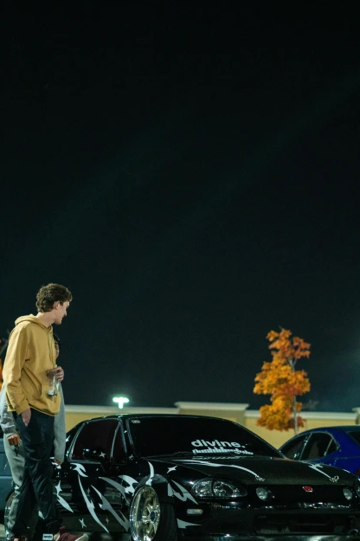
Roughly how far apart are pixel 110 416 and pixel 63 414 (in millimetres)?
1480

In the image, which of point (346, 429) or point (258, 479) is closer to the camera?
point (258, 479)

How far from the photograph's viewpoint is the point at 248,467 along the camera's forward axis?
9.13 meters

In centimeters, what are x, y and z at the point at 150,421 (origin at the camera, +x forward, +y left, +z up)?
(1031, 27, -138)

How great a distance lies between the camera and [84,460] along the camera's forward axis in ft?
33.7

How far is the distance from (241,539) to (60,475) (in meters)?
2.34

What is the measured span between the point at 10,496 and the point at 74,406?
1352 inches

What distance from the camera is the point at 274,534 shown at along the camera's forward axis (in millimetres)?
8702

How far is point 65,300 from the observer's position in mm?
9089

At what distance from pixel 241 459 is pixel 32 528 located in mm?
1829

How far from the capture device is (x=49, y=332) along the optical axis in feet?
29.5

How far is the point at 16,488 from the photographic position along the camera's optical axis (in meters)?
9.01

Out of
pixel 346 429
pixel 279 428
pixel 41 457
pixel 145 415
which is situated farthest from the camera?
pixel 279 428

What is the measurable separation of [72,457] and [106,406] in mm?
35647

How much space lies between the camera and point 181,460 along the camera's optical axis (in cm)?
930

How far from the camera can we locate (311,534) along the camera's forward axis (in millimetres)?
8814

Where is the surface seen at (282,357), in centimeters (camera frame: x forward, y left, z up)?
(4827, -436, -372)

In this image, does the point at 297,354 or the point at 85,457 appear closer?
the point at 85,457

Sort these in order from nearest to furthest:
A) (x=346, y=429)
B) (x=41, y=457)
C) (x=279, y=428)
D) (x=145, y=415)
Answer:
(x=41, y=457) → (x=145, y=415) → (x=346, y=429) → (x=279, y=428)

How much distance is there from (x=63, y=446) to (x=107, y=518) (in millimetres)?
992

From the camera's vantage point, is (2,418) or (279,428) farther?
(279,428)

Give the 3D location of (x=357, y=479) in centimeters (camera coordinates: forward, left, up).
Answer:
(950, -149, -175)

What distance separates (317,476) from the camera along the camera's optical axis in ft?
30.2
